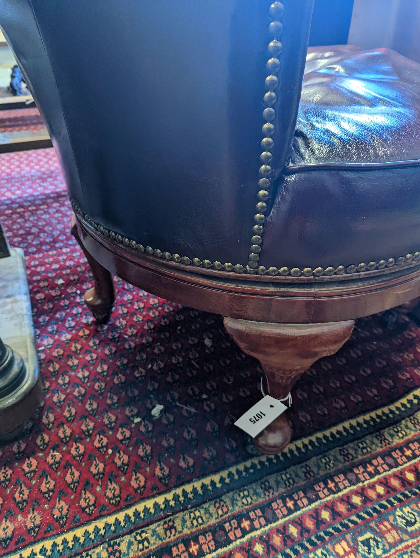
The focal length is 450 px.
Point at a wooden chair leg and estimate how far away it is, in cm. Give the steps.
Position in the image: (284, 362)
Endpoints: (260, 450), (295, 324)
Apparent span = √((295 − 260)² + (450 − 324)²) = 131 px
Real span ≈ 15.4 cm
Distance from the camera = focal length × real span ÷ apparent span = 450 × 15.4 ÷ 131 = 52.9 cm
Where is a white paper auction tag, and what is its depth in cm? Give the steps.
Position in the image: (260, 416)
Endpoints: (241, 429), (280, 401)
Apparent span = √((280 − 241)² + (429 − 401)²) = 48 px
Real span ≈ 6.8 cm
Distance from the camera = focal length × real span ÷ apparent span = 450 × 6.8 ÷ 48 = 63.8 cm
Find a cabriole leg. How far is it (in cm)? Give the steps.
Position in the image: (101, 282)
Endpoints: (73, 213), (105, 323)
Apparent span = √((105 − 73)² + (323 − 213)²) = 115 px
Real span ≈ 20.3 cm
Distance from the camera = focal length × real span ÷ apparent span = 450 × 20.3 ÷ 115 = 79.4 cm
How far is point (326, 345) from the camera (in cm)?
52.8
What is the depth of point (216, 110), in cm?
42.1
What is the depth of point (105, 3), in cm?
40.8
